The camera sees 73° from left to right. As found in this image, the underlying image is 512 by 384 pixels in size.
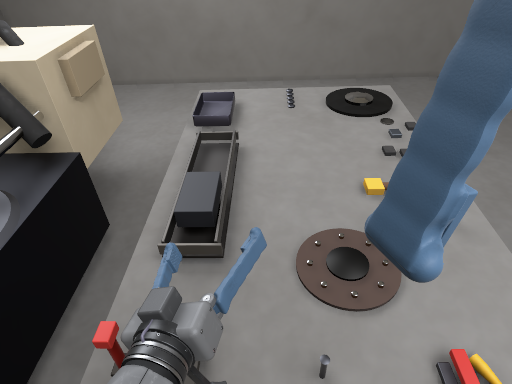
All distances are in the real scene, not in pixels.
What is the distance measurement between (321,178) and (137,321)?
2.394 feet

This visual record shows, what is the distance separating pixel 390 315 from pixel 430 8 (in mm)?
3040

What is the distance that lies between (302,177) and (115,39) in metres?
2.81

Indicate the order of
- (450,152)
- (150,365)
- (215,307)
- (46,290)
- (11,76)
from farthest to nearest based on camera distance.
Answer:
1. (11,76)
2. (46,290)
3. (215,307)
4. (150,365)
5. (450,152)

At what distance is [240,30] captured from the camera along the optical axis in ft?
9.85

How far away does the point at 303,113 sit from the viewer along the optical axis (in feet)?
4.42

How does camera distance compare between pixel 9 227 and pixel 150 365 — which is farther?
pixel 9 227

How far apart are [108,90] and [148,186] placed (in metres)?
0.56

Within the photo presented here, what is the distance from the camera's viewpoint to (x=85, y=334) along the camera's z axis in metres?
1.30

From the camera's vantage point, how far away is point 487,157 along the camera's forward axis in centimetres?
212.1

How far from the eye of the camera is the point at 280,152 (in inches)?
44.46

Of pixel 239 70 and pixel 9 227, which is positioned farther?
pixel 239 70

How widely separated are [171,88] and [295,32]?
121.8 centimetres

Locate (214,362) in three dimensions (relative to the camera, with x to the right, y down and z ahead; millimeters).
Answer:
(-72, 295, 600)

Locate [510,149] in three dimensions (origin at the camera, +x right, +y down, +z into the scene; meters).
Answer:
(1.599, -0.267, 2.181)

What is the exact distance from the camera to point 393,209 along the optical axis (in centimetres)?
13.2

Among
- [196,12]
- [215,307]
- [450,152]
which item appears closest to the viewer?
[450,152]

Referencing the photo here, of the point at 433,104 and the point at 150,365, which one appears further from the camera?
the point at 150,365

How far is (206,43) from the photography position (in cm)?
307.8

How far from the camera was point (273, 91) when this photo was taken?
1.53 m

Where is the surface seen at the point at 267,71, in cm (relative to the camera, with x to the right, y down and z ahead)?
(10.6, -111.5, 321.4)

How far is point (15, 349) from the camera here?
1082 mm

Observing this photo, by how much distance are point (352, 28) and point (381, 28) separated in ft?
0.80
